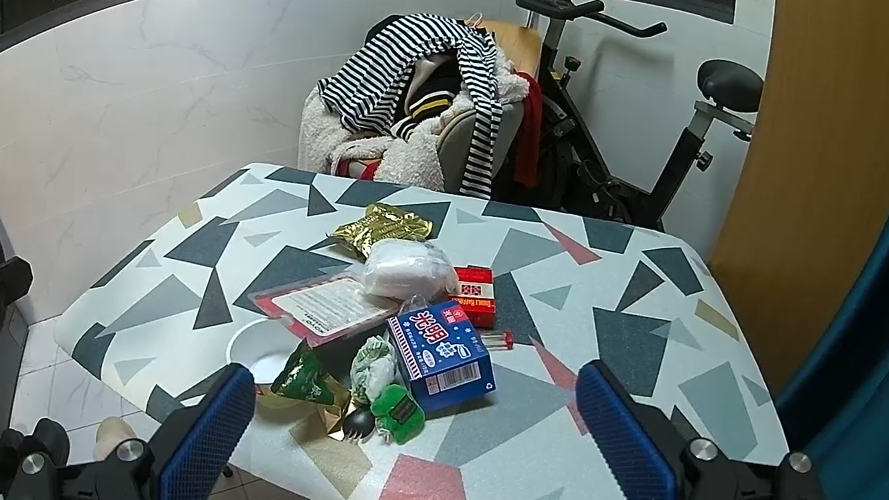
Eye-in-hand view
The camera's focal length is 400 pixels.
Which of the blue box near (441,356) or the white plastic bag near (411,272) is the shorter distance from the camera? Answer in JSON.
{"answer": "blue box"}
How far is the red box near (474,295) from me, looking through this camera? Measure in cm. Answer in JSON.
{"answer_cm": 47.8}
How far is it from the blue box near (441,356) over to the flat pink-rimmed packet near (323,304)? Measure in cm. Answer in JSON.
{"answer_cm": 14.8}
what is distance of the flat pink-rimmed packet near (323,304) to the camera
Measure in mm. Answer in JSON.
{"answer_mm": 434}
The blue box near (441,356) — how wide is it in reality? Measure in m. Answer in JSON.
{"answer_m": 0.083}
